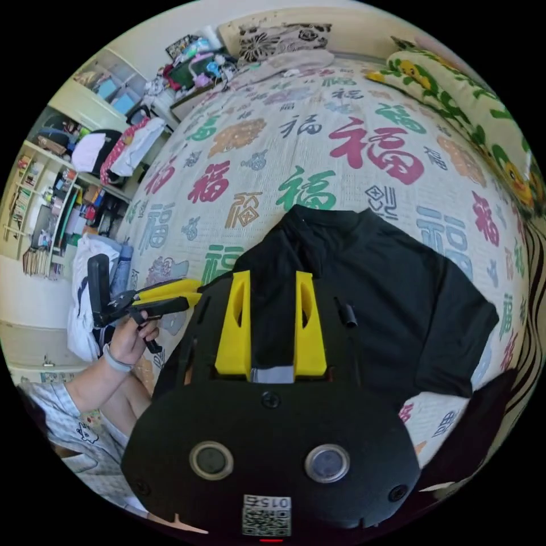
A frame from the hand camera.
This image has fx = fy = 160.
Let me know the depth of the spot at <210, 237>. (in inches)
about 10.0 in
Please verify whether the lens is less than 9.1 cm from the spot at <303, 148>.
no
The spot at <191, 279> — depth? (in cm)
about 23.6 cm
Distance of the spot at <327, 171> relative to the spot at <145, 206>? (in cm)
about 48.4 cm
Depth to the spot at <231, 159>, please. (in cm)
about 27.8 cm
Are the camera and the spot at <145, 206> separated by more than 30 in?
no
